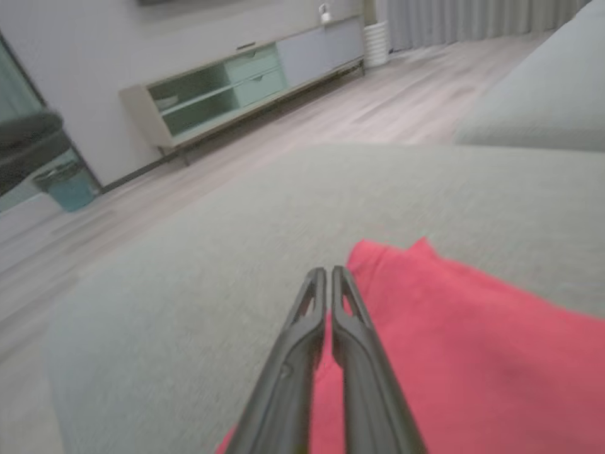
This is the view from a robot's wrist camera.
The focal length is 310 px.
Along the viewing direction, how far away is the surface at [334, 43]? Report lengths in inches. Digits only.
105.2

Along the viewing direction, how far away is the surface at [33, 342]? Report lengths in inches. Digits only.
41.1

Along the viewing direction, how far away is the surface at [113, 77]? Report lengths in inches. Digits only.
84.0

Along the viewing direction, how far away is the surface at [378, 215]? Report lengths in inches. Digits only.
11.0

Along the viewing direction, how far away is the surface at [229, 71]? Report lengths in inches. Digits only.
85.2

